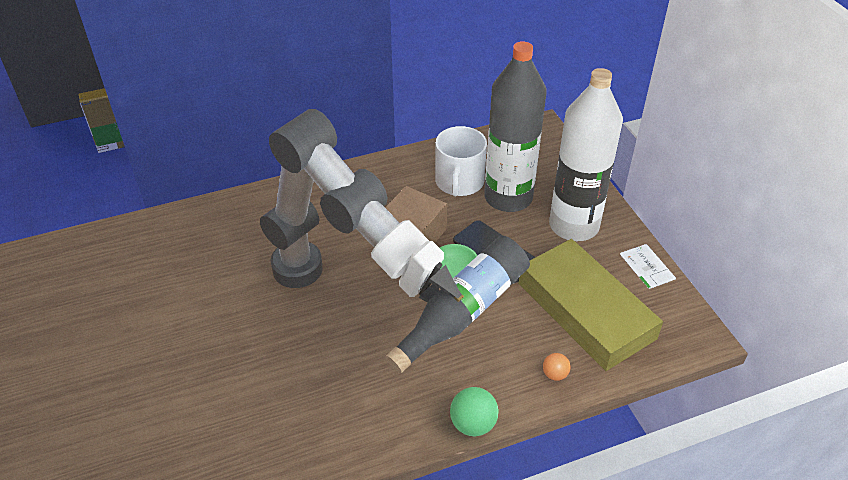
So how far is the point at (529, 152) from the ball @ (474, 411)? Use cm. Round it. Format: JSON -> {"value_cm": 47}
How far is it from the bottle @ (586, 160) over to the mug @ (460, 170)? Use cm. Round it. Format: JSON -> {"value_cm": 25}
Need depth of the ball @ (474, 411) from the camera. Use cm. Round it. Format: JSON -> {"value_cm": 111}
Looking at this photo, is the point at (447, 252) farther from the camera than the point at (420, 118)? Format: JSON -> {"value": false}
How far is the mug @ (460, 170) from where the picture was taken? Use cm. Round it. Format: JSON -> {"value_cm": 145}
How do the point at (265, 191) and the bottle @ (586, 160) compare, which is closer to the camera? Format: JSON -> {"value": "bottle @ (586, 160)"}
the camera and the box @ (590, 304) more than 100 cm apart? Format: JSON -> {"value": true}
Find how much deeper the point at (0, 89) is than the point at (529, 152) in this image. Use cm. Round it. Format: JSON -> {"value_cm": 189}
